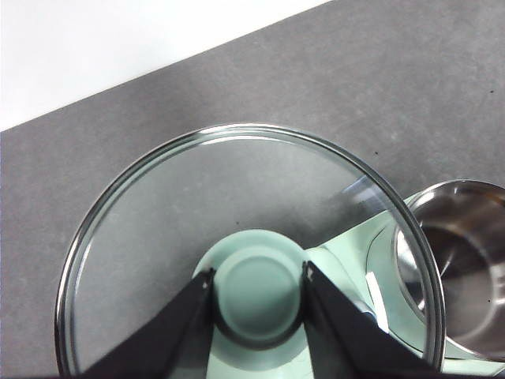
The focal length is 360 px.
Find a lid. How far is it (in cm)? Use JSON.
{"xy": [274, 195], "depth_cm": 48.8}
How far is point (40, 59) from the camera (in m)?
0.46
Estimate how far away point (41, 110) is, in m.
0.54
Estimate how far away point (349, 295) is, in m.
0.35
